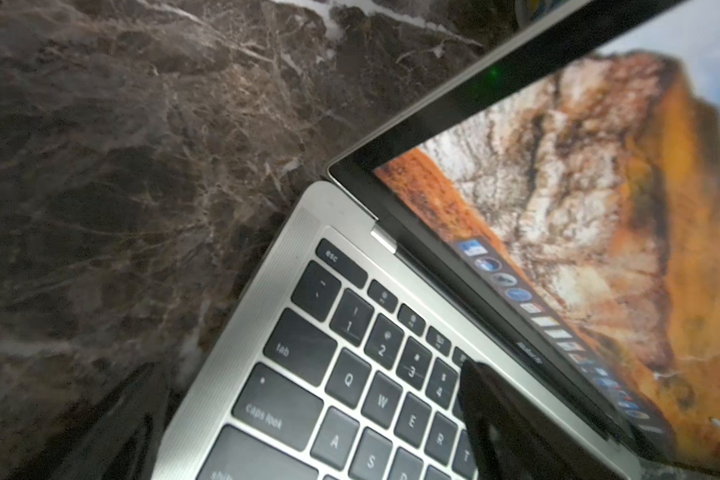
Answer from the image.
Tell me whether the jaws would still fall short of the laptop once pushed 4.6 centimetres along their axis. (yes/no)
no
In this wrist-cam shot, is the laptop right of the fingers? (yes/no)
yes
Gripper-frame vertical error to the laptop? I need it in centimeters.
3.0 centimetres up in the tool frame.
